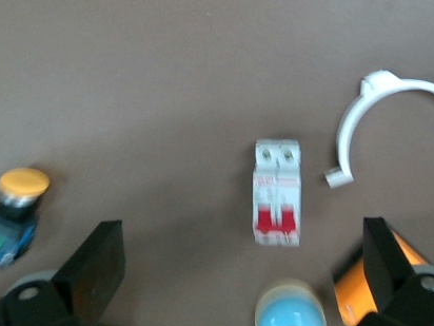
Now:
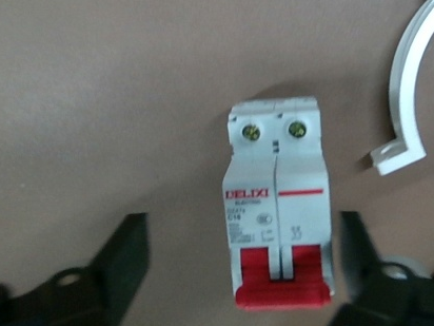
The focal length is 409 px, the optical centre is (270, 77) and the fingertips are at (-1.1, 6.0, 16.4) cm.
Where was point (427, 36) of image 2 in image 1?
[355, 116]
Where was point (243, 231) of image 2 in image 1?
[260, 195]
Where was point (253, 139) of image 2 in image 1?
[267, 158]
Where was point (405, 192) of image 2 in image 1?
[341, 197]
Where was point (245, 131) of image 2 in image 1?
[263, 153]
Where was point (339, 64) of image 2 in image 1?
[312, 126]
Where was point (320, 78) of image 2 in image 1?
[302, 131]
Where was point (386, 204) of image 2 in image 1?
[331, 202]
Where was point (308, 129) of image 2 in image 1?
[293, 155]
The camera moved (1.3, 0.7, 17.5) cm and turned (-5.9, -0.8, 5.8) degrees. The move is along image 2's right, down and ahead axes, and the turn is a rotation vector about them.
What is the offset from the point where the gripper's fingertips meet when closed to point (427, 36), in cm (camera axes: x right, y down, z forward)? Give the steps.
Same point in image 1: (355, 116)
Lens distortion: small
With the camera's turn undone = (355, 116) rotated by (5.9, 0.8, -5.8) degrees = (362, 65)
Shift in x = 362 − 427 = -65 px
Pixels from centre = 362 − 270 = 92 px
Depth = (focal length × move right − pixels from centre × move ahead) / shift = (409 × 1.3 − 92 × 17.5) / (-65) = (531.7 − 1610) / (-65) = -1078.3 / (-65) = 16.6 cm
Right of the camera = (x − centre x) × depth / focal length = (427 − 270) × 16.6 / 409 = 6.4 cm
Down from the camera = (y − centre y) × depth / focal length = (36 − 77) × 16.6 / 409 = -1.7 cm
From the fingertips = (right, down, depth) − fingertips = (6.4, -1.7, 16.6) − (-1.1, 6.0, 16.4) = (7.5, -7.7, 0.2) cm
Would the fingertips close on that exact spot? no
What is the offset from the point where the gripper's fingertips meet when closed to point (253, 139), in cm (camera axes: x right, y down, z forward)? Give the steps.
Same point in image 1: (267, 158)
Lens distortion: small
With the camera's turn undone = (267, 158) rotated by (5.9, 0.8, -5.8) degrees = (279, 115)
Shift in x = 279 − 253 = 26 px
Pixels from centre = 279 − 270 = 9 px
Depth = (focal length × move right − pixels from centre × move ahead) / shift = (409 × 1.3 − 9 × 17.5) / 26 = (531.7 − 157.5) / 26 = 374.2 / 26 = 14.4 cm
Right of the camera = (x − centre x) × depth / focal length = (253 − 270) × 14.4 / 409 = -0.6 cm
Down from the camera = (y − centre y) × depth / focal length = (139 − 77) × 14.4 / 409 = 2.2 cm
From the fingertips = (right, down, depth) − fingertips = (-0.6, 2.2, 14.4) − (-1.1, 6.0, 16.4) = (0.5, -3.8, -2.0) cm
Would the fingertips close on that exact spot? no
